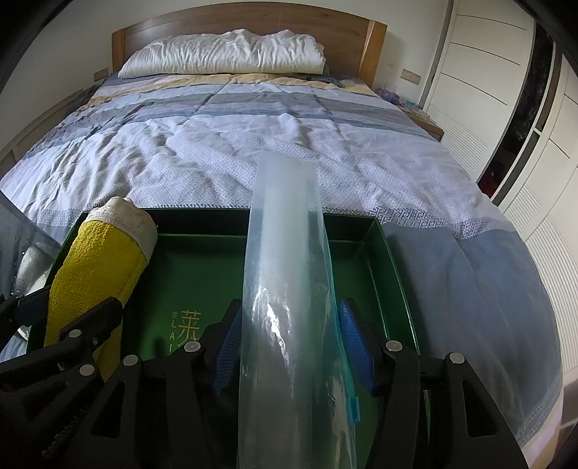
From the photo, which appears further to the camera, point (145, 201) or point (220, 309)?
point (145, 201)

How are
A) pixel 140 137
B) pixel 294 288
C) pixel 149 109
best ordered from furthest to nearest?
pixel 149 109, pixel 140 137, pixel 294 288

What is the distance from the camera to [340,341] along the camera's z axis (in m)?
0.110

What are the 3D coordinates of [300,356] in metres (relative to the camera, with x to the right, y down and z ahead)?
(0.004, 0.052, 0.099)

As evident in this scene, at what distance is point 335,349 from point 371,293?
82mm

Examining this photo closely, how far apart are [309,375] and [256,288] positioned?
2.17 inches

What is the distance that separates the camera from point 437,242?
0.215m

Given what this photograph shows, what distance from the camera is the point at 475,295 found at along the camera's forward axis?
180mm

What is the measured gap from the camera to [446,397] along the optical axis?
4.7cm

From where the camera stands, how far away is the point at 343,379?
0.320 ft

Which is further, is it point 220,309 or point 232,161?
point 232,161

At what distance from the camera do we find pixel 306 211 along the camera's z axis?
0.161 meters

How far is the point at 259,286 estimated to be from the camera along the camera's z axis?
123mm

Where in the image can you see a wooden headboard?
[248,22]

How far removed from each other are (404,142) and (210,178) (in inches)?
16.40

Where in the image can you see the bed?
(253, 144)

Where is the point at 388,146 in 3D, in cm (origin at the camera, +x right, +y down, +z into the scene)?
(19.0, -19.9, 38.0)

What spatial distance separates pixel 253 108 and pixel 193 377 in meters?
0.532

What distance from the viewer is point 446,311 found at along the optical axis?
0.539 feet
